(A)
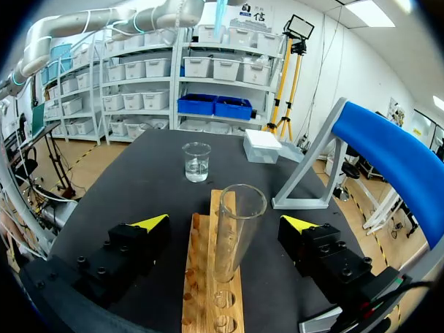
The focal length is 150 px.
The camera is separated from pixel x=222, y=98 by 6.6 feet.
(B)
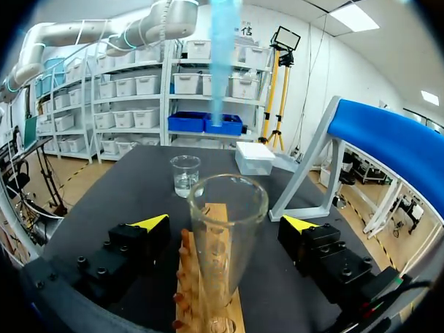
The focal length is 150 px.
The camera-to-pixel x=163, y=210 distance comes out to 1.0 feet.
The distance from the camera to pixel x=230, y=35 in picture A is 4.0 feet.
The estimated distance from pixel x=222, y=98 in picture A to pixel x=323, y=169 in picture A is 6.2 feet.
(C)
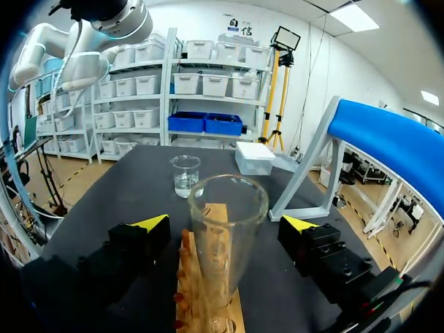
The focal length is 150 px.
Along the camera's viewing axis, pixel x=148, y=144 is 6.1 feet out.
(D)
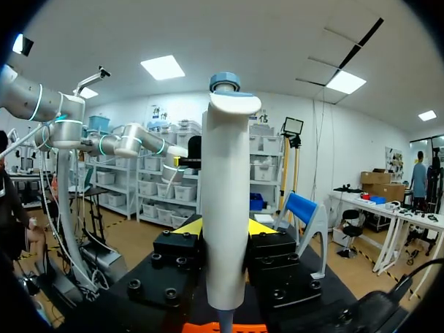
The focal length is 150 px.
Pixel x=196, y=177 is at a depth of 7.4 feet.
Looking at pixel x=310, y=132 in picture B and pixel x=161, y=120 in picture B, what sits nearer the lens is pixel x=161, y=120 in picture B.
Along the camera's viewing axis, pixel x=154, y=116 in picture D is 9.7 feet out.
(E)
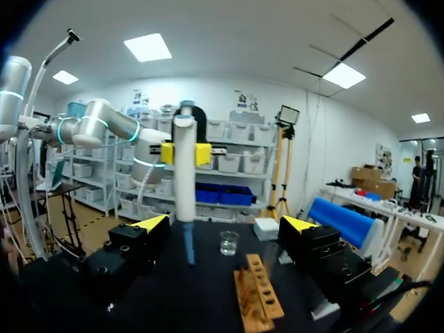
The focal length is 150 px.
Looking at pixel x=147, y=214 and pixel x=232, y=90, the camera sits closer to pixel x=147, y=214.
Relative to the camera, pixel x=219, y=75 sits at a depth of 8.0 feet.
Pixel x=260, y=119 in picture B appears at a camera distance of 6.9 feet.
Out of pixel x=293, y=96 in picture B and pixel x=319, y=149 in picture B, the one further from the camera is pixel x=293, y=96 in picture B.
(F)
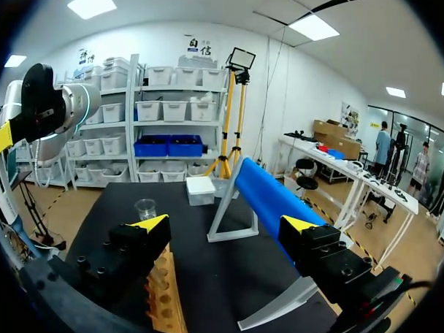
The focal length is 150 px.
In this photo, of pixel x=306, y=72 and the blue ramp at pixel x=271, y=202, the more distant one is pixel x=306, y=72.
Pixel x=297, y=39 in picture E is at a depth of 3.9 feet.
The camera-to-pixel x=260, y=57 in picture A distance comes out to 3.9 feet.
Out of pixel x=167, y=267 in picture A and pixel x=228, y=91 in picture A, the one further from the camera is pixel x=228, y=91 in picture A.
